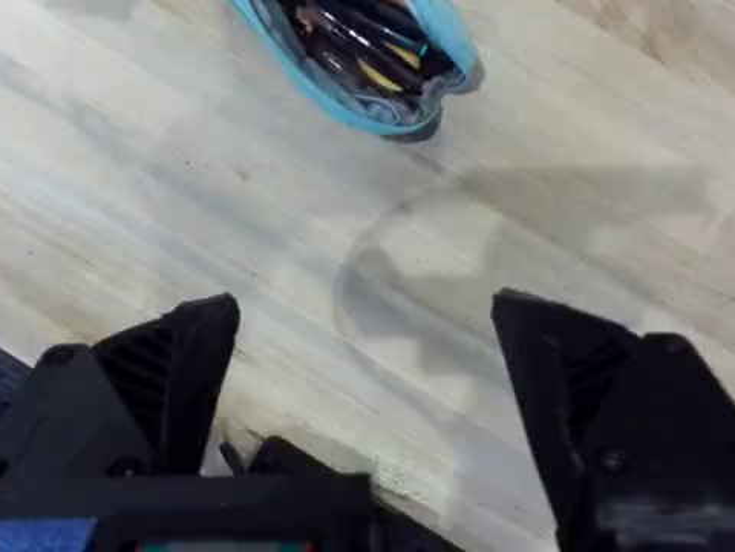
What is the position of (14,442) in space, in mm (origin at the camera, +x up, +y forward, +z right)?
(-34, 114, -72)

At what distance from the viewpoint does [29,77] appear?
1.406 feet

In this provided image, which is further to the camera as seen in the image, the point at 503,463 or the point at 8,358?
the point at 8,358

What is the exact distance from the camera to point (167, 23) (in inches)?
16.04

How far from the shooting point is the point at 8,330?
472 mm

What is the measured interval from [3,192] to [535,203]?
1.366 feet

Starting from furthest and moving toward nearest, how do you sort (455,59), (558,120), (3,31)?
1. (3,31)
2. (558,120)
3. (455,59)

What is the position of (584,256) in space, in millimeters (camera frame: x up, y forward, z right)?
(14, 400, 154)

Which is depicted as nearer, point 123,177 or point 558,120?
point 558,120

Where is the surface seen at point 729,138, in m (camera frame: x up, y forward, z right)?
(0.091, 0.373, 0.241)

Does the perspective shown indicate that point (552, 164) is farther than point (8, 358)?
No

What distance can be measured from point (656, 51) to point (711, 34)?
0.113 feet

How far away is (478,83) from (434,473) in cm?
29.6

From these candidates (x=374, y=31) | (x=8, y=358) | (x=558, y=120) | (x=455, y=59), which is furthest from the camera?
(x=8, y=358)

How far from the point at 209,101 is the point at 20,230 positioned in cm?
19.3

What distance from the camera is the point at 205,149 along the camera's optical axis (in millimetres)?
421

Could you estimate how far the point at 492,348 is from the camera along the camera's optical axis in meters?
0.421

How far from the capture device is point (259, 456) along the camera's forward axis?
45.5 cm

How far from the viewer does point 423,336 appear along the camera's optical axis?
0.426m

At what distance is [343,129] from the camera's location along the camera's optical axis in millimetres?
405

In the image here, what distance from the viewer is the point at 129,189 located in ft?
1.426

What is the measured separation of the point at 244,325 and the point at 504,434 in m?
0.219

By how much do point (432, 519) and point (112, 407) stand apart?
1.261 ft
